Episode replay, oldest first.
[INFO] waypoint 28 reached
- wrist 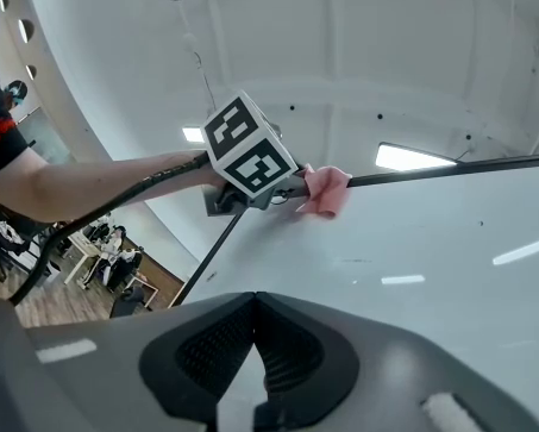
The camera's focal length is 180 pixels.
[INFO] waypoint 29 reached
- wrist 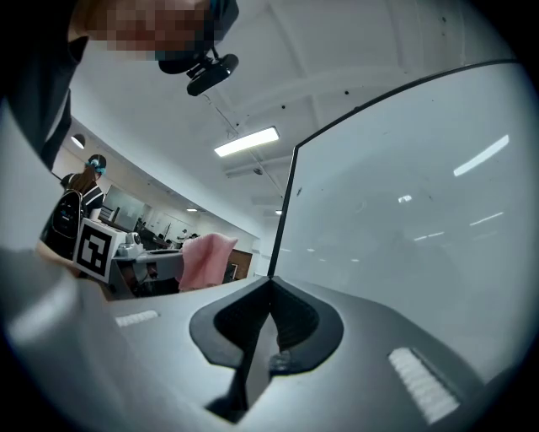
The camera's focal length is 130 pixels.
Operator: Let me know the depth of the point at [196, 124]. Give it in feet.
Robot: 7.5
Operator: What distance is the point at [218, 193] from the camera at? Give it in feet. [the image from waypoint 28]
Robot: 0.8
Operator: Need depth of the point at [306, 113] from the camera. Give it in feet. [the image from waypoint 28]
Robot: 6.7
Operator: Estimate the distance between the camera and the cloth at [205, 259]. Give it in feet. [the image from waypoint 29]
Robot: 0.6
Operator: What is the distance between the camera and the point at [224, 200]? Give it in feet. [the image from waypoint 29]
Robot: 12.4
